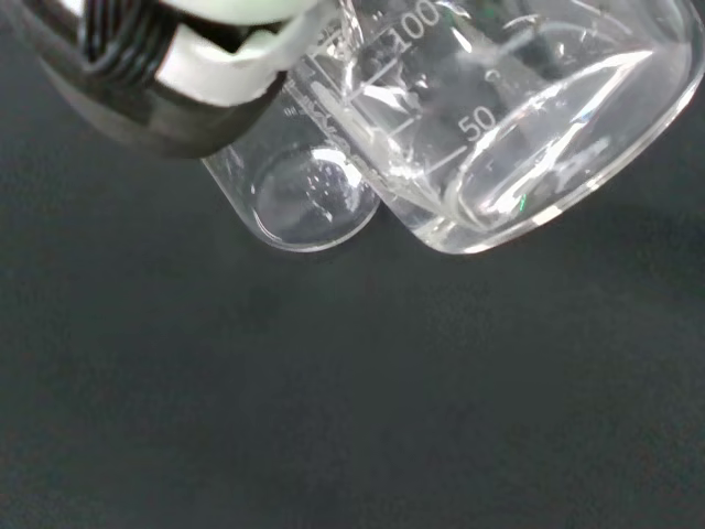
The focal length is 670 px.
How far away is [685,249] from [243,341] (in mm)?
169

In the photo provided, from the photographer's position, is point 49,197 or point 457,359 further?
point 49,197

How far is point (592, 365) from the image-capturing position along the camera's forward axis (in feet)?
0.770

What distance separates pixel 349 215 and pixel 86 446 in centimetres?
13.5

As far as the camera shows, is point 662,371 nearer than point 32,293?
Yes

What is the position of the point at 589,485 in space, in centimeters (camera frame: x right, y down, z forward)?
(7.5, 7.0, 21.7)

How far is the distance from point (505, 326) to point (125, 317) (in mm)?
153

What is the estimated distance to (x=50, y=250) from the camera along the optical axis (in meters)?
0.303

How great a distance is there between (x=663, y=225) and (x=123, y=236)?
22.2 centimetres

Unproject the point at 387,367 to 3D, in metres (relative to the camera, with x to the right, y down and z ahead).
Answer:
(0.012, 0.038, 0.247)

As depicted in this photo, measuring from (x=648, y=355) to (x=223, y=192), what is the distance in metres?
0.185

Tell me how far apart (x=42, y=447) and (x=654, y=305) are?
23.1cm

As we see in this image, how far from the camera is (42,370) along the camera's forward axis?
0.895ft

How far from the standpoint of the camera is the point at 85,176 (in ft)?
1.052

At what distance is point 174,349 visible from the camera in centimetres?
26.7

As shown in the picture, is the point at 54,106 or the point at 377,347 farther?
the point at 54,106

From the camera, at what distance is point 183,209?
0.984 feet

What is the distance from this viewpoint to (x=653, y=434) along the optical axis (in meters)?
0.221

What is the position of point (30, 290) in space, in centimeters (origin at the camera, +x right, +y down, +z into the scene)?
(-14.1, 1.1, 29.4)

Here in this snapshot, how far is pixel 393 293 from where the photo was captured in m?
0.261

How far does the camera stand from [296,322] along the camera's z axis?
263mm
